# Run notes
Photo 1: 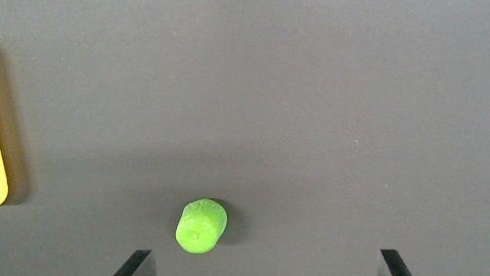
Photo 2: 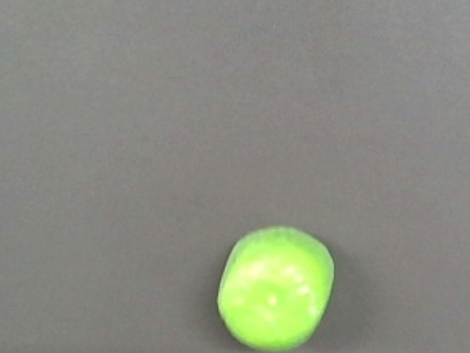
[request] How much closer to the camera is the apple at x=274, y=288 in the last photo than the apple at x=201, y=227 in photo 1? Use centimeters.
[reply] 20 centimetres
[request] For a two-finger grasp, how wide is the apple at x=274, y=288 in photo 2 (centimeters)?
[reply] 6 centimetres
